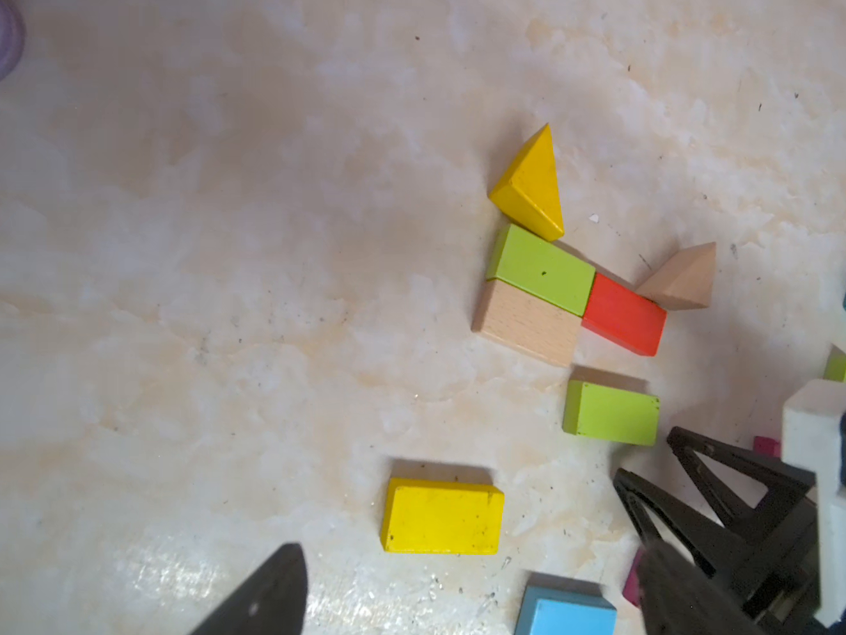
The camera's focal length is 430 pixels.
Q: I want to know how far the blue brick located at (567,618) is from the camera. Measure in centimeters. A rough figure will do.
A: 24 centimeters.
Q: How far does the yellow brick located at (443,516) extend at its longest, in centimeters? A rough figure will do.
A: 6 centimeters.
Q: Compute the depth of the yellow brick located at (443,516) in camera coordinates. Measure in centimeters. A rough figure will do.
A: 22 centimeters.
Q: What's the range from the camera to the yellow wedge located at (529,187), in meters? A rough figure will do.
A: 0.22 meters.
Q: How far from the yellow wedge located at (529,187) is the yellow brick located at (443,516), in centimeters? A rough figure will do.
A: 16 centimeters.
